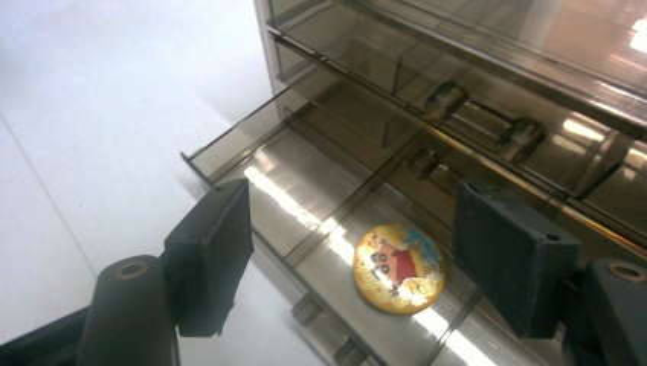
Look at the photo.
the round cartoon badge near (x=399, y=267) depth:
0.155 m.
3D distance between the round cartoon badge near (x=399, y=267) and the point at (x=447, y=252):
0.029 m.
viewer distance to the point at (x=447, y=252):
0.165 m.
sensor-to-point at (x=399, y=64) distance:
0.120 m.
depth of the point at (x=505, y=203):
0.081 m.
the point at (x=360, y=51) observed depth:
0.130 m.
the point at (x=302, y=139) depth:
0.209 m.
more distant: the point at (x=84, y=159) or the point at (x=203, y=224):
The point at (x=84, y=159).
